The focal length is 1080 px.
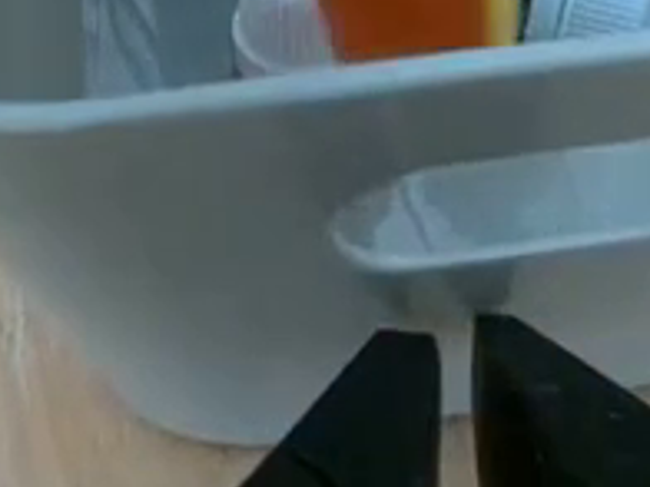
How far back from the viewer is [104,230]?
8.3 cm

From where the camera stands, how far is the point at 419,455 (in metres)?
0.076

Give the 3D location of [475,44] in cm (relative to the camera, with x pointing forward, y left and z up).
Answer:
(9.4, -1.3, 1.8)

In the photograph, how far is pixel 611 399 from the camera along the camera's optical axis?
84mm

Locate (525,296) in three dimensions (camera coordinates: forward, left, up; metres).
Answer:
(0.107, -0.020, -0.005)

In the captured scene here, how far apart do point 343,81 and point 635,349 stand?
0.071 m

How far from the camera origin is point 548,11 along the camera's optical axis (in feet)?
0.509

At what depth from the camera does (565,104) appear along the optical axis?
7.5 centimetres

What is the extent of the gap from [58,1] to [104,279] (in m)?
0.079

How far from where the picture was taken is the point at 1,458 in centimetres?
14.3

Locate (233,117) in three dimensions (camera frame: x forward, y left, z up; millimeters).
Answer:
(71, 6, 8)

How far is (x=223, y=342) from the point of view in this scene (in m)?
0.107

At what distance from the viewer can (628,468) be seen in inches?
2.87

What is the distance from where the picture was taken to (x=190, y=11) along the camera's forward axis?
17.8 centimetres

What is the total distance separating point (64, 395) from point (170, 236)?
0.069m

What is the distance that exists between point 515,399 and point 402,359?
0.011 metres
